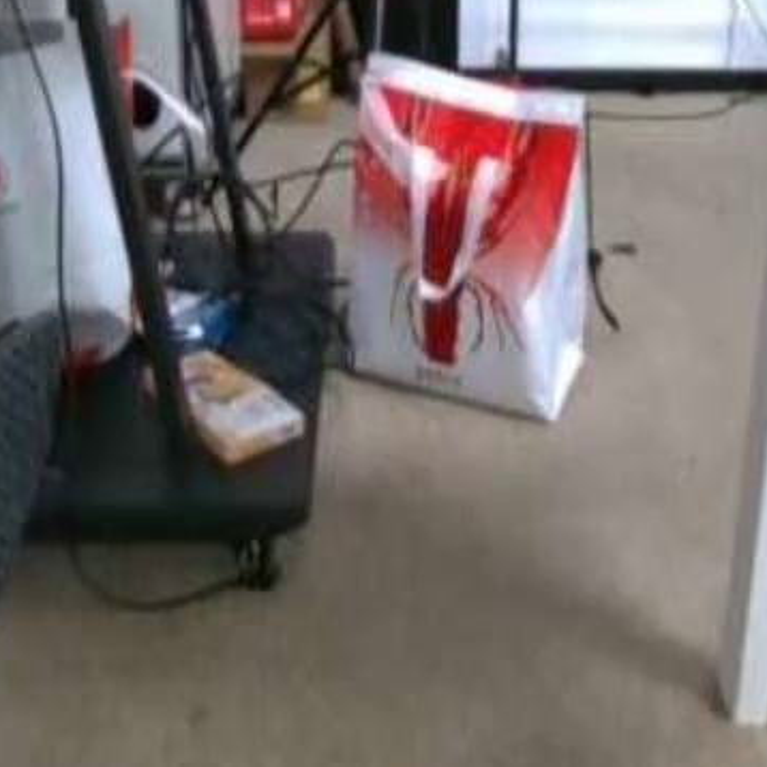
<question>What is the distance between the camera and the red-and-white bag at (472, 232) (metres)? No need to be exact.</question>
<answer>1.27 m.</answer>
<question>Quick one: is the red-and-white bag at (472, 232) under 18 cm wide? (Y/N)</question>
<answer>N.</answer>
